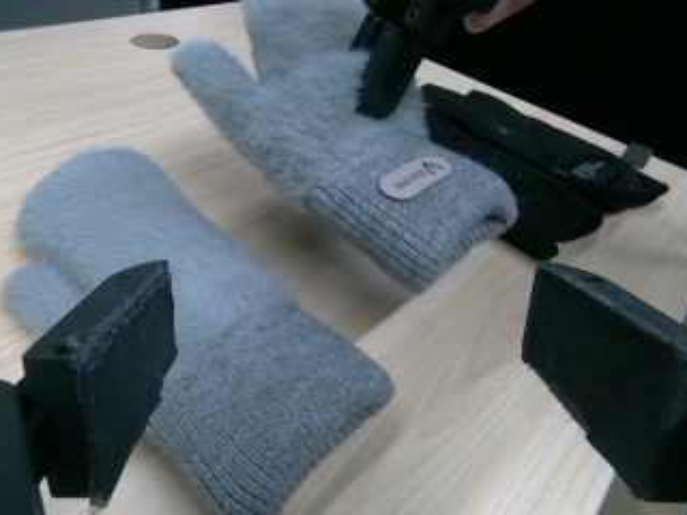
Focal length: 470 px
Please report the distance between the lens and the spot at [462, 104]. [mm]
436
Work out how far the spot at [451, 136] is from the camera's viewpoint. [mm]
387
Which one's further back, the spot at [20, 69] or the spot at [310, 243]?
spot at [20, 69]
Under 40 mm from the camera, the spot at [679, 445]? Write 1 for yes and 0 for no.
0
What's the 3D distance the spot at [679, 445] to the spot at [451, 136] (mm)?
344
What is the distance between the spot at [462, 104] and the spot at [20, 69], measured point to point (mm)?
392
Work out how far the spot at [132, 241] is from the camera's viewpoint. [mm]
218
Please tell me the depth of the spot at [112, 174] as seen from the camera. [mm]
246
